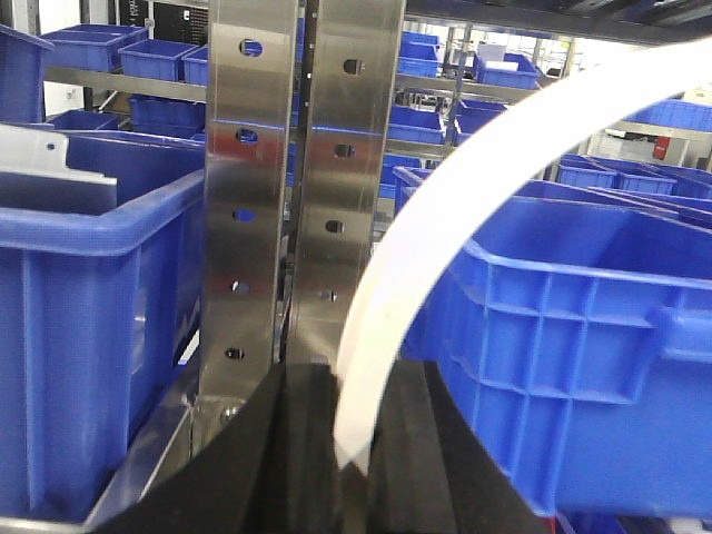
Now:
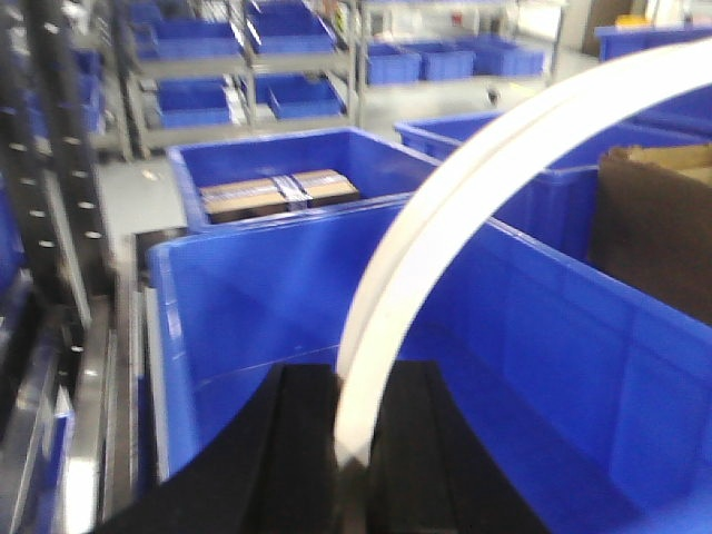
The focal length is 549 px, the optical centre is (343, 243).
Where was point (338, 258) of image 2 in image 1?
[529, 240]
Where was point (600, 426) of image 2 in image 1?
out of view
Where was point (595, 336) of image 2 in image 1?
out of view
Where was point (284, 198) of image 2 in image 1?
hidden
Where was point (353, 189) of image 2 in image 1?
hidden
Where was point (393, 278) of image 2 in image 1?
moved
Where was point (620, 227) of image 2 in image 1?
out of view
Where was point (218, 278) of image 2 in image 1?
hidden
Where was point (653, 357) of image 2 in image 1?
out of view
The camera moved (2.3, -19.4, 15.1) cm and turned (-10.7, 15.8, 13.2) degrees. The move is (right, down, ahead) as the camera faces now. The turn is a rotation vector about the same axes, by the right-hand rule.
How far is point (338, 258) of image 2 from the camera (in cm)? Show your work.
Match in image 1: (529, 240)
Lens distortion: small
Corrected for the turn = (529, 240) rotated by (10.7, -15.8, -13.2) degrees = (357, 115)
Parallax in y = 115 − 258 = -143 px
Pixels from centre = 115 − 243 = -128 px
Depth = (focal length × move down − pixels from centre × move ahead) ÷ parallax = (549 × (-19.4) − (-128) × 15.1) ÷ (-143) = (-10650.6 − (-1932.8)) ÷ (-143) = -8717.8 ÷ (-143) = 61.0 cm
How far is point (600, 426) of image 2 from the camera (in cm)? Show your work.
Match in image 1: out of view, so can't triangulate
Depth by eye ≈ 44.8 cm
